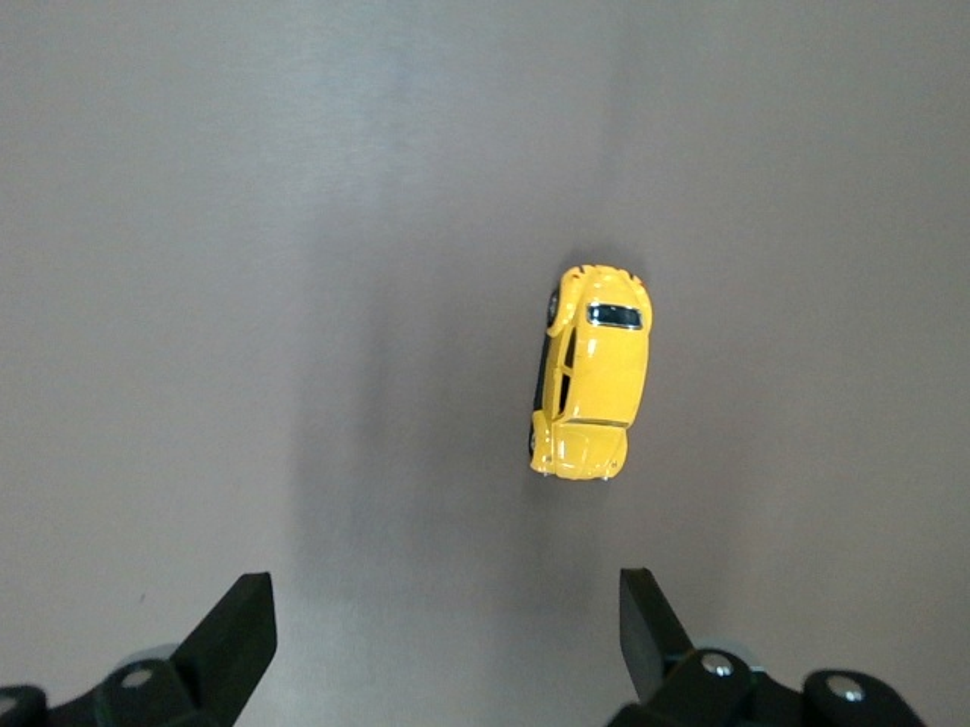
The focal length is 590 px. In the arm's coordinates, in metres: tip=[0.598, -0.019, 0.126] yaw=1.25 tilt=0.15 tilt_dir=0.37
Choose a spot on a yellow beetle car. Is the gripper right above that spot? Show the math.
Yellow beetle car: at (600, 311)
Spot straight below the gripper: (438, 423)
Offset right in the image ≈ 0.077 m
Offset up in the image ≈ 0.058 m
Image right, in the arm's axes = (cos(yaw), sin(yaw)) = (cos(1.25), sin(1.25)) = (0.315, 0.949)
Image up, in the arm's axes = (-sin(yaw), cos(yaw)) = (-0.949, 0.315)
Move = offset right × image right + offset up × image up = 0.077 × (0.315, 0.949) + 0.058 × (-0.949, 0.315) = (-0.031, 0.091) m
Target = tip + move = (0.598, -0.019) + (-0.031, 0.091) = (0.567, 0.072) m
Length of the move = √((-0.031)² + 0.091²) = 0.096 m
Lined up (within 0.02 m)? 0.096 ≥ 0.02, so no
